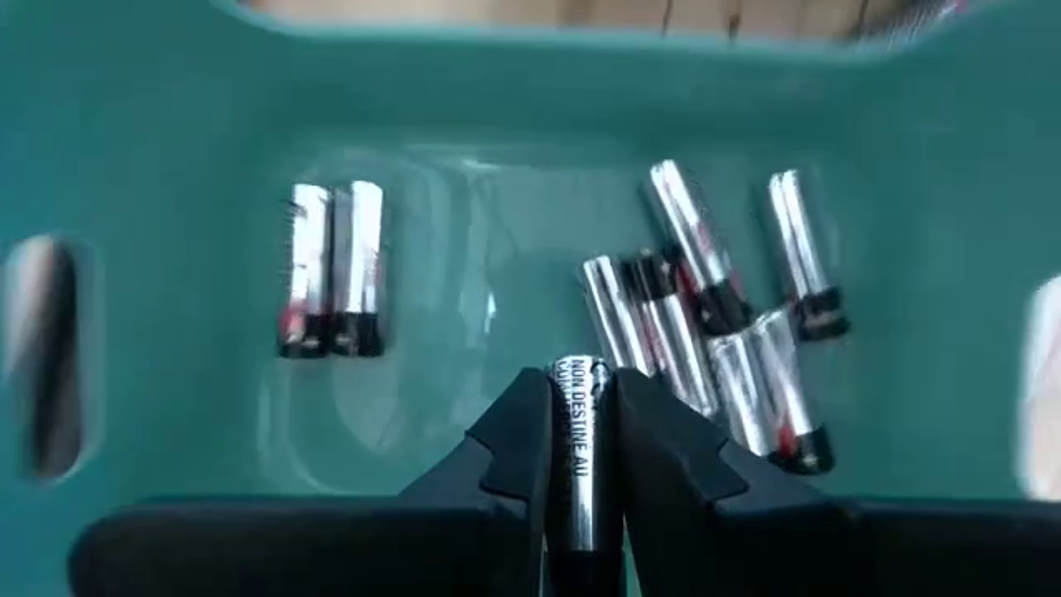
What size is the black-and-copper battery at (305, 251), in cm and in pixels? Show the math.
Actual span: about 4.8 cm
Opposite edges: (303, 357), (307, 185)
Span in pixels = sqrt((307 - 303)^2 + (357 - 185)^2) = 172 px
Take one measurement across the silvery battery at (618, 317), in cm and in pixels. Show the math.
Actual span: about 1.3 cm
Opposite edges: (594, 326), (636, 312)
Span in pixels = sqrt((636 - 594)^2 + (326 - 312)^2) = 44 px
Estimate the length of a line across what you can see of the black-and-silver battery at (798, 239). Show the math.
Actual span: about 4.9 cm
Opposite edges: (779, 173), (826, 337)
Span in pixels = sqrt((826 - 779)^2 + (337 - 173)^2) = 171 px
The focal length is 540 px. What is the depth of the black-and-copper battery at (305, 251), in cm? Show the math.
Distance = focal length * actual span / span in pixels = 540 * 4.8 / 172 = 15.1 cm
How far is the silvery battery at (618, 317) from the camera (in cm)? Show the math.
Distance = focal length * actual span / span in pixels = 540 * 1.3 / 44 = 16.0 cm
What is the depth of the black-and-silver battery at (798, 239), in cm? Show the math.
Distance = focal length * actual span / span in pixels = 540 * 4.9 / 171 = 15.5 cm
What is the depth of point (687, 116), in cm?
14.6
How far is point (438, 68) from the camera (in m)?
0.132
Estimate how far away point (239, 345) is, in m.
0.148
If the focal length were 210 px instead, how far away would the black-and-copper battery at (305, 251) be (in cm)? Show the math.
Distance = focal length * actual span / span in pixels = 210 * 4.8 / 172 = 5.9 cm
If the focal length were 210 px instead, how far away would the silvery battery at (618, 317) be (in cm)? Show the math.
Distance = focal length * actual span / span in pixels = 210 * 1.3 / 44 = 6.2 cm
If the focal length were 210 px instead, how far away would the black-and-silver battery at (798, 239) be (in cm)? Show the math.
Distance = focal length * actual span / span in pixels = 210 * 4.9 / 171 = 6.0 cm
